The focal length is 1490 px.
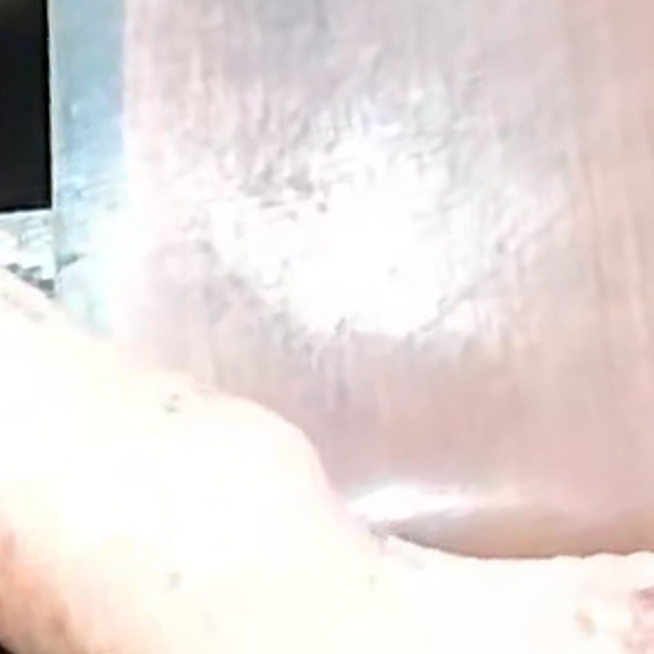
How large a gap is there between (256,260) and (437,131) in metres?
0.04

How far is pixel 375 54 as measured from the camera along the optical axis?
30.0 centimetres

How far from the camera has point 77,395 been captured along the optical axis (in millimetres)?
225

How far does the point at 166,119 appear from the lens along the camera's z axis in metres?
0.29

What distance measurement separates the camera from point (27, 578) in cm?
20.6

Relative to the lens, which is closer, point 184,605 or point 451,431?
point 184,605

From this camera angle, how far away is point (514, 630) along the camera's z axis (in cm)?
21.6

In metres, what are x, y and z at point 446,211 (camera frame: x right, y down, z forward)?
(0.023, -0.022, 0.289)

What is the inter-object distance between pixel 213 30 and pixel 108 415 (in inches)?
4.20

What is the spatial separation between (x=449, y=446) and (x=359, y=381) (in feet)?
0.07

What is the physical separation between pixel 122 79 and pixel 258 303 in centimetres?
5.5

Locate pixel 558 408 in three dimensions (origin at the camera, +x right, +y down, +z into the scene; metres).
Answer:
(0.042, 0.015, 0.275)

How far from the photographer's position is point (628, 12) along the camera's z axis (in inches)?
11.93

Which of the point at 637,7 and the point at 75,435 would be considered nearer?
the point at 75,435

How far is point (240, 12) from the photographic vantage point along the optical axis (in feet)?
0.99

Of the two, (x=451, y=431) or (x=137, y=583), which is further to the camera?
(x=451, y=431)

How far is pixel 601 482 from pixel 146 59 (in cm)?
12.2

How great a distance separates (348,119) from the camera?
29.6 centimetres

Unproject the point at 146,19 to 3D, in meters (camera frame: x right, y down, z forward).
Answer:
(-0.037, -0.063, 0.302)

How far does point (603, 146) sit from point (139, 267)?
0.10m

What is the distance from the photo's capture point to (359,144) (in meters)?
0.29
